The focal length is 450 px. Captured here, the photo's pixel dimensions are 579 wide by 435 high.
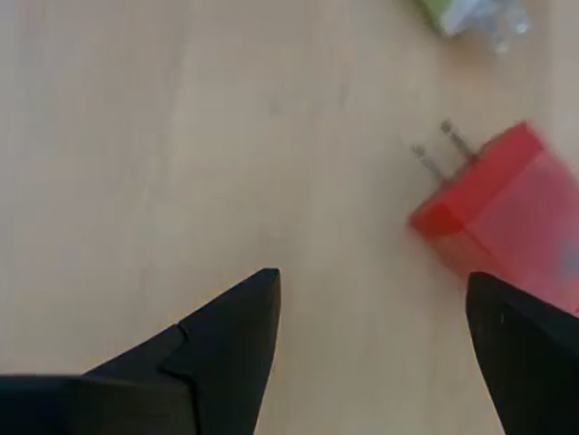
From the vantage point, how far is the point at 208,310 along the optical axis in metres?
0.083

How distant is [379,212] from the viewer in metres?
0.158

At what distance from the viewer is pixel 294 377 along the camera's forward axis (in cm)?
14.9

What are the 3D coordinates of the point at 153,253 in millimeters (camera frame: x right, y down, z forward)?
(-44, 12, 151)

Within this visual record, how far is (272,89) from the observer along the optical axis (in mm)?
161

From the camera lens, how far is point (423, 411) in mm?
150

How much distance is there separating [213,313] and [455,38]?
146 mm

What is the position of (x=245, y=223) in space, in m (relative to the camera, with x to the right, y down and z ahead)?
(-0.014, 0.002, 0.155)

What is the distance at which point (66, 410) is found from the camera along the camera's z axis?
0.038m

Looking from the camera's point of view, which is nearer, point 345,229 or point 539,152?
point 539,152

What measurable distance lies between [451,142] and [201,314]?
4.74 inches

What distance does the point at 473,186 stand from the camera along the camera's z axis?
13.2 cm

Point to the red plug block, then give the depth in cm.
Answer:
[521, 220], 13.1 cm

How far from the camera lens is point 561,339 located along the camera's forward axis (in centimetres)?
6.7

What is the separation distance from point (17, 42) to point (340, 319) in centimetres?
14.3

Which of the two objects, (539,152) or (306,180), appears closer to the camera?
(539,152)

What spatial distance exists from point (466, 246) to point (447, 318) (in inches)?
1.33
